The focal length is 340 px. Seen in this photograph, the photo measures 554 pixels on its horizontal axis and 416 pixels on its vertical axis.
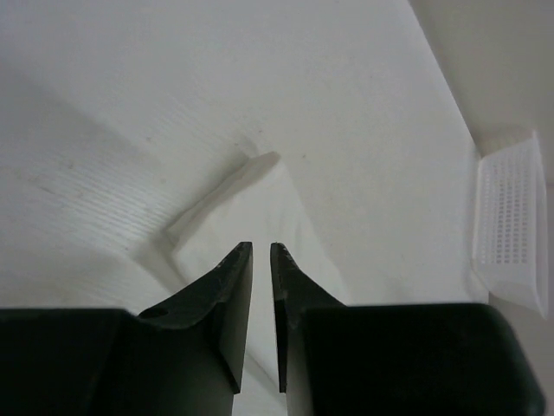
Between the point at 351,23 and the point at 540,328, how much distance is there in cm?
76.2

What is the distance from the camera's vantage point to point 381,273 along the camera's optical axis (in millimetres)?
399

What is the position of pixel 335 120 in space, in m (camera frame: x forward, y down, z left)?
(0.343, -0.094, -0.066)

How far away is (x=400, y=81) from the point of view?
18.15 inches

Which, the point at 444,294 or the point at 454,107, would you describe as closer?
the point at 444,294

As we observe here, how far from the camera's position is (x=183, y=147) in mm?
218

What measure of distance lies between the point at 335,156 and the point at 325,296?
271mm

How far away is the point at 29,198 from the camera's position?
0.517ft

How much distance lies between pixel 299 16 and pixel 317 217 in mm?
186

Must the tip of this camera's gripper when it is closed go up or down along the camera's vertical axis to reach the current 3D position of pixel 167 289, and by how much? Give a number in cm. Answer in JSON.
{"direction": "down", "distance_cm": 3.0}

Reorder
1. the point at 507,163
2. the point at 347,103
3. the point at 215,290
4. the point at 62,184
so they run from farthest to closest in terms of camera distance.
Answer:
the point at 507,163, the point at 347,103, the point at 62,184, the point at 215,290

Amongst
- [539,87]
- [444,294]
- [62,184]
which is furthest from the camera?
[539,87]

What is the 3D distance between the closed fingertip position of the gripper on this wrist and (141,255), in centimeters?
8.4

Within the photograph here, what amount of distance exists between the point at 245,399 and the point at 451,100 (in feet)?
2.046

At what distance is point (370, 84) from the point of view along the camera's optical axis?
15.76 inches

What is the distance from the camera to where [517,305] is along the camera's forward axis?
0.768 meters

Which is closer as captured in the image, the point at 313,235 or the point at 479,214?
the point at 313,235

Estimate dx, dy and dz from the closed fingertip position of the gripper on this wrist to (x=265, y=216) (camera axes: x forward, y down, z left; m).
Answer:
(0.111, -0.014, -0.001)

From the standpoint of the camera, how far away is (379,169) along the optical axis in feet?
1.332

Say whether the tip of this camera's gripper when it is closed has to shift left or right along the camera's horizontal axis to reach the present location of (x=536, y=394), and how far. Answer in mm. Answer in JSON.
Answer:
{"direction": "right", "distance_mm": 28}

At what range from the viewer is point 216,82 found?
0.239 m

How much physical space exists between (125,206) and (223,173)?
7.4 centimetres

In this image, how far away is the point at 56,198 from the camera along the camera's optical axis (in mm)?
165

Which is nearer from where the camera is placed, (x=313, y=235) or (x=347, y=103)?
(x=313, y=235)

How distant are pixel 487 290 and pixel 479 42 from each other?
51.7 centimetres

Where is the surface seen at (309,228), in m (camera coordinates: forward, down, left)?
(0.304, 0.014, -0.035)

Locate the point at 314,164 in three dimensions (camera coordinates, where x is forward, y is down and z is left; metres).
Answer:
(0.316, -0.045, -0.041)
